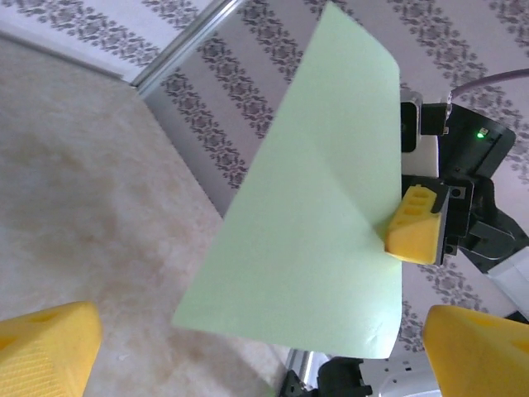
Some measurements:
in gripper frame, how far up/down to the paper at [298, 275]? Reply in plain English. Shift 39mm down.
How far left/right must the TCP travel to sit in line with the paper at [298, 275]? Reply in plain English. It's 20mm to the right.
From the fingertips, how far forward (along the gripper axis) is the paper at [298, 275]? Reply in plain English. Approx. 69mm.
